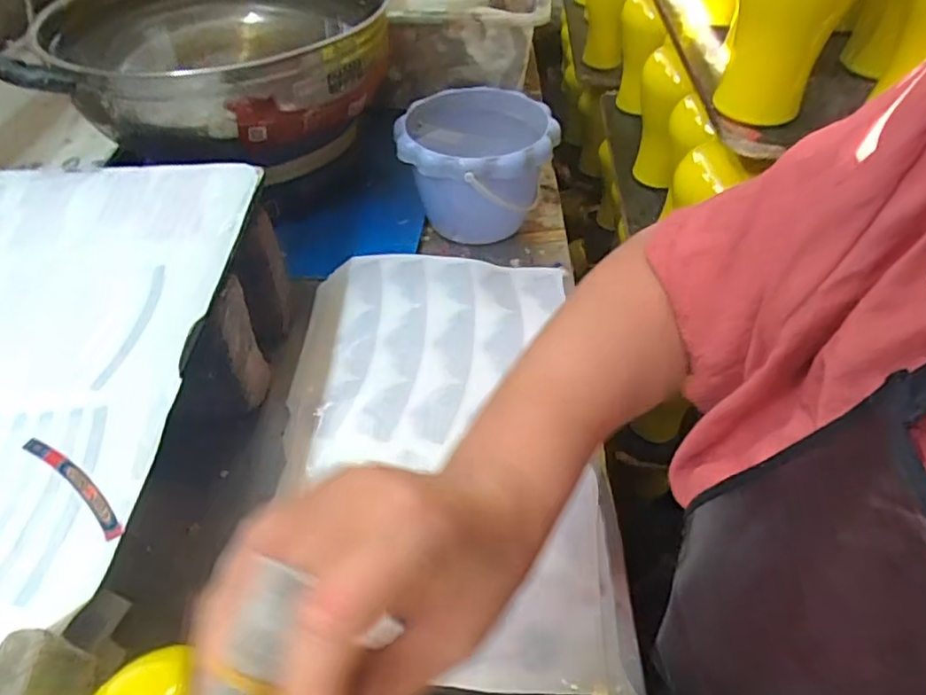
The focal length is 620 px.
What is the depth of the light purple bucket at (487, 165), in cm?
66.2
